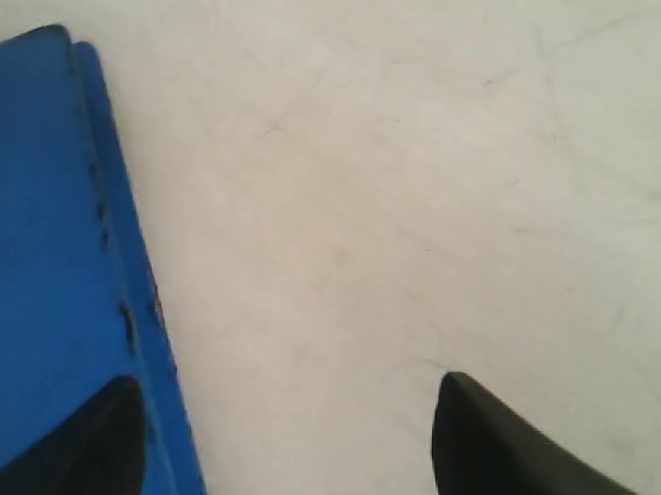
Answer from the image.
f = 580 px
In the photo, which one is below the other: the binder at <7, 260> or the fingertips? the fingertips
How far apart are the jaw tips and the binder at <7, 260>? 4.6 inches
